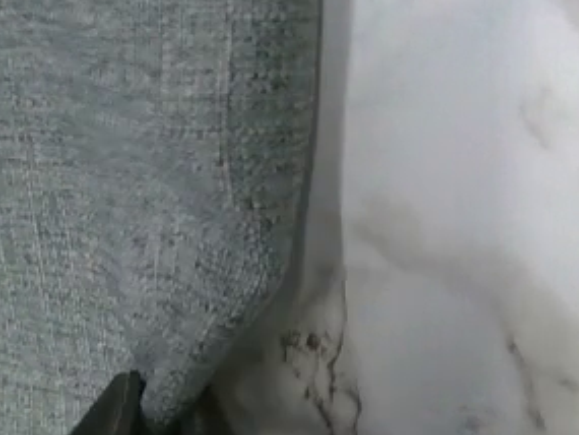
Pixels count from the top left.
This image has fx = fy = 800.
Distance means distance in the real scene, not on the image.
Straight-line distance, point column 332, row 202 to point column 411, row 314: 0.9 inches.
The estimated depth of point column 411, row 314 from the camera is 5.2 inches.
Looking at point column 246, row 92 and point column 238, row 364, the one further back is point column 238, row 364.
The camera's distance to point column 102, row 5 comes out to 4.9 inches.
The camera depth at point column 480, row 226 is 4.9 inches.
